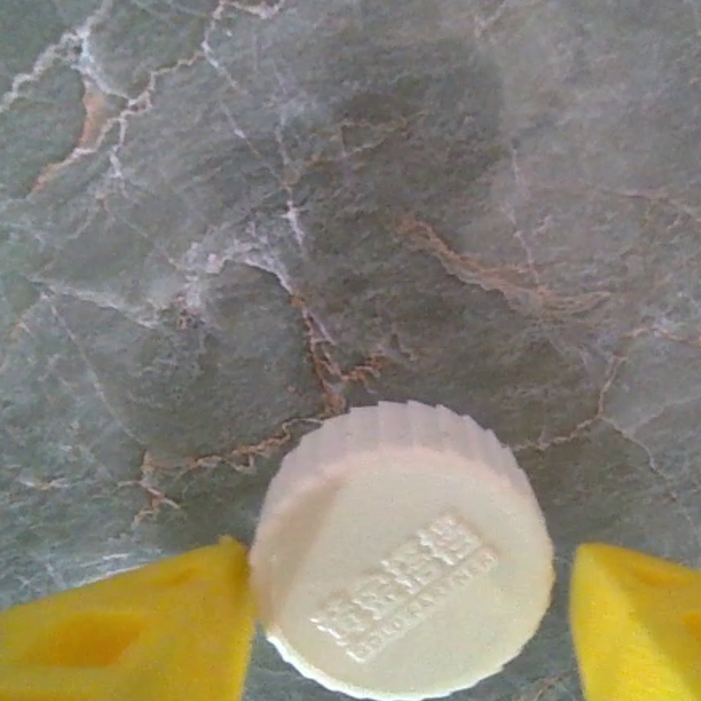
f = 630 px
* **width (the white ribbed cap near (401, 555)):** 4 cm
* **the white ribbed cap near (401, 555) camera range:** 8 cm
